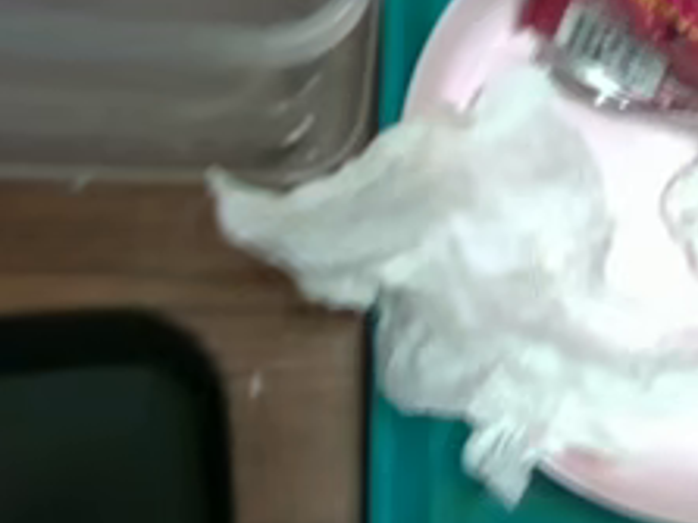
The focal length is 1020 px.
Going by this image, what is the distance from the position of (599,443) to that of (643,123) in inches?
3.68

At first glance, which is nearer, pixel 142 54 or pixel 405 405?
pixel 142 54

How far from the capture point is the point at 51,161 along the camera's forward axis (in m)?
0.284

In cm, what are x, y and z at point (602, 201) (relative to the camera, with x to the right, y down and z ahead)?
(7.2, -1.7, 28.1)

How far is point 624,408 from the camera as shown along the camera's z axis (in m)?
0.267

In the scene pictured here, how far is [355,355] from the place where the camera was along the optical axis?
28.1 cm

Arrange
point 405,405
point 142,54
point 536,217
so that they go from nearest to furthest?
point 142,54 → point 405,405 → point 536,217

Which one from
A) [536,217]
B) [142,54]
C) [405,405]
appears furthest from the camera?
[536,217]

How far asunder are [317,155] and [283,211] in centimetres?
4.6

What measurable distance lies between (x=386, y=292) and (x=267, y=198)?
3.7 cm

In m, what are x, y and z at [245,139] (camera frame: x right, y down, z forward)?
(-0.026, -0.033, 0.283)

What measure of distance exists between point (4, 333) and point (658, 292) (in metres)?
0.172

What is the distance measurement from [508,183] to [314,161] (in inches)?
2.10

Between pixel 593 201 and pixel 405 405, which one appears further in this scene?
pixel 593 201

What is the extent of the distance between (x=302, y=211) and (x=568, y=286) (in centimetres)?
8.0

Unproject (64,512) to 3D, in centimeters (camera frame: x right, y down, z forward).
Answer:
(-6.9, 6.2, 26.9)

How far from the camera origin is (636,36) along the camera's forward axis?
27.2 cm

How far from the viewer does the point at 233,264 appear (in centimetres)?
28.4

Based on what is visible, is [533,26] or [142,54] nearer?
[142,54]

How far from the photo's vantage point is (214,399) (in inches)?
10.73

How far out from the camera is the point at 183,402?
27.4 cm

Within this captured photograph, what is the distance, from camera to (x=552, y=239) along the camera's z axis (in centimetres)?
27.3

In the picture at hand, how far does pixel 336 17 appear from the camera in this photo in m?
0.187
